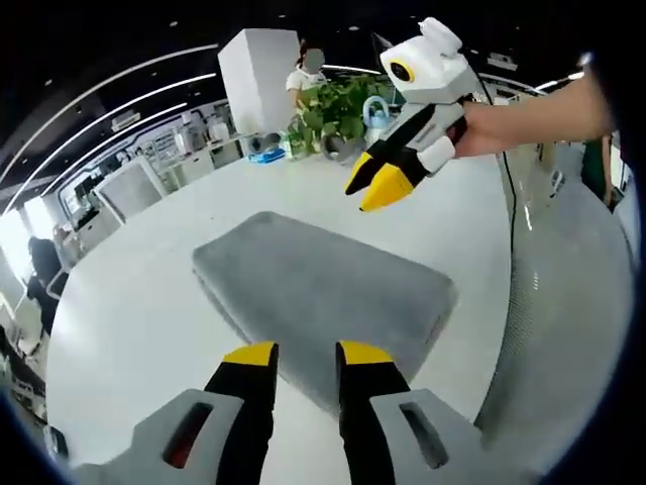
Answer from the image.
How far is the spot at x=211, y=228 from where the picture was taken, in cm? 44.7 centimetres
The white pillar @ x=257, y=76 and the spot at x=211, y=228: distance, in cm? 321.3 centimetres
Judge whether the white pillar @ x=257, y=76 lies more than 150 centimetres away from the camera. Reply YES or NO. YES
